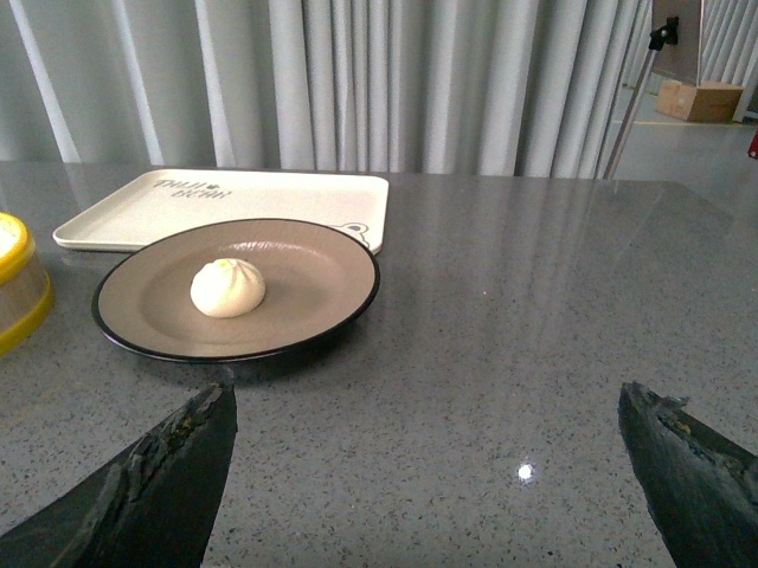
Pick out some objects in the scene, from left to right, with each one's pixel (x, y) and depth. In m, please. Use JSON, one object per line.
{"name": "yellow round container", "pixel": [26, 295], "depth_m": 0.391}
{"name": "white rectangular tray", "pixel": [156, 205], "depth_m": 0.653}
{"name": "brown plate", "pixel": [320, 278], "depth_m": 0.428}
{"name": "gray curtain", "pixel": [482, 86], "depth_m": 0.759}

